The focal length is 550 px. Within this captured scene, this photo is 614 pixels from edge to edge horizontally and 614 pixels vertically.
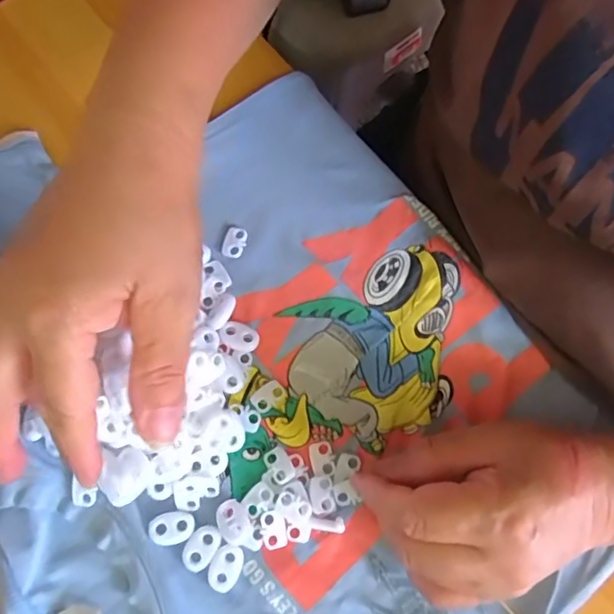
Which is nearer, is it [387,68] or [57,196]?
[57,196]

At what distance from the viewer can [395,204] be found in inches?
12.87

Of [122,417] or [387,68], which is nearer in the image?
[122,417]

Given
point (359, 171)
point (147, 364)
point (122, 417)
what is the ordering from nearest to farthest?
point (147, 364)
point (122, 417)
point (359, 171)

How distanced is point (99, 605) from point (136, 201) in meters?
0.204

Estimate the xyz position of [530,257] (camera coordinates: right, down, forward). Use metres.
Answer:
(0.116, -0.026, 0.281)

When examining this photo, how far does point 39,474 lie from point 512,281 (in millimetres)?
262

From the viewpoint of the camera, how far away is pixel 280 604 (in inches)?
10.99

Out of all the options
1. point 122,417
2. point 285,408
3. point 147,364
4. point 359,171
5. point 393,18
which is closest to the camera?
point 147,364

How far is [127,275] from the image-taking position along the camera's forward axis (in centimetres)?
20.6

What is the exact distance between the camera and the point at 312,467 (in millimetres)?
294

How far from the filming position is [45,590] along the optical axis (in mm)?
275

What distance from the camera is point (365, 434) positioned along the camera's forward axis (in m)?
0.299

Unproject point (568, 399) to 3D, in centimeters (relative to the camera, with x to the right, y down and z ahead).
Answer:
(14.8, 5.2, 30.5)

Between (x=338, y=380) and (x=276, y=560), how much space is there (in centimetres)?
9.6

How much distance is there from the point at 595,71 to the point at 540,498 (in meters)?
0.169

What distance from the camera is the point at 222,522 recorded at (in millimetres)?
284

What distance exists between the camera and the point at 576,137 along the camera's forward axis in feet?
0.679

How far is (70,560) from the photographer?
28.3 centimetres

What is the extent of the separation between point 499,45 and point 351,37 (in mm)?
483

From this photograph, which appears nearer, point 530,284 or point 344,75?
point 530,284

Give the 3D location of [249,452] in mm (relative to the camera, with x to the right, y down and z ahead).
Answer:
(-30, 78, 296)

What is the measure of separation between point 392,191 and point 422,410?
131mm
